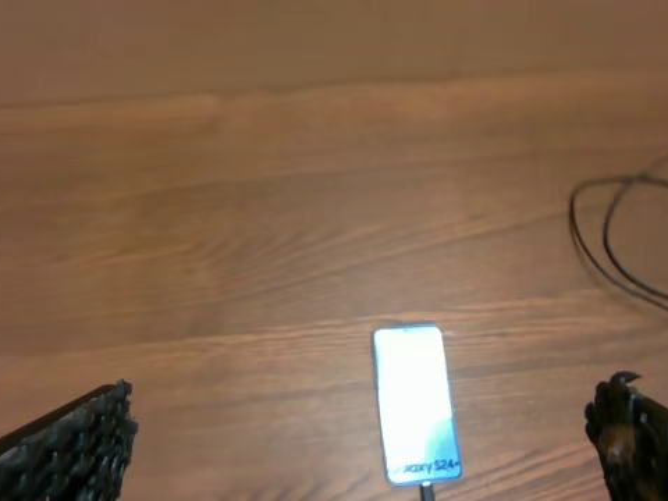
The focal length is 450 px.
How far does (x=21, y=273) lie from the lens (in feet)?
1.781

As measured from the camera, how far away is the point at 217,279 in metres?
0.543

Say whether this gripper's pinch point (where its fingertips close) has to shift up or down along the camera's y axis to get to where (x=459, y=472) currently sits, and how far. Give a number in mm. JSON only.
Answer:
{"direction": "down", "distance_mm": 188}

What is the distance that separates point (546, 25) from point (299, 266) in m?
0.500

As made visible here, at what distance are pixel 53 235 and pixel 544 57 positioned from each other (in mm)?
745

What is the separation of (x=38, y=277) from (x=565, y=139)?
72.5 cm

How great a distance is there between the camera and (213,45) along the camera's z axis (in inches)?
24.13

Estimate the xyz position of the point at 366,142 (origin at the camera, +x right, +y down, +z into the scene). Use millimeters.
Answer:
(47, -153, 641)

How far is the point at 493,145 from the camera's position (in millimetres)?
643

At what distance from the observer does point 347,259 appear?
55.7 centimetres

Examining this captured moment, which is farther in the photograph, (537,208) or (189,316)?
(537,208)

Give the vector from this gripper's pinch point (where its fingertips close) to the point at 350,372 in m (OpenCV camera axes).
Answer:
(0.016, 0.099, 0.399)

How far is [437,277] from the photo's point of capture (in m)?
0.547

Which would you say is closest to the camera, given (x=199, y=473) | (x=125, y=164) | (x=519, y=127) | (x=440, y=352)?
(x=199, y=473)

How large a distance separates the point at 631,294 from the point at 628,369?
3.82 inches

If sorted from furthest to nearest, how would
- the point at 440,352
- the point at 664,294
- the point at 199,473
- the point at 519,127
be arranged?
the point at 519,127 > the point at 664,294 > the point at 440,352 > the point at 199,473

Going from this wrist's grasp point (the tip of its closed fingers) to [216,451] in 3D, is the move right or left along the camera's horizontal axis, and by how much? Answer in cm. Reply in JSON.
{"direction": "left", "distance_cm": 12.0}

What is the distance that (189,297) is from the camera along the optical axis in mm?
531

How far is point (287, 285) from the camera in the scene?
540 mm

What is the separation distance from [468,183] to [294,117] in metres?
0.265

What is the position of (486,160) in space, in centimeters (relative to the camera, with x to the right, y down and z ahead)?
(21.6, -12.6, 63.1)

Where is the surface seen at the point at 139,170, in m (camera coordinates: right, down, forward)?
(-0.259, -0.107, 0.613)

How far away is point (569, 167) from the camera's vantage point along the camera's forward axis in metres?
0.629

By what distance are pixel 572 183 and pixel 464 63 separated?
24.4 centimetres

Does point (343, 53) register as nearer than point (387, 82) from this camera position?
Yes

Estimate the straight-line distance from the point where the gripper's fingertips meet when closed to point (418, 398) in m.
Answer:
0.413

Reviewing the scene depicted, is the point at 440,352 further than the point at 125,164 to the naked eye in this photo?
No
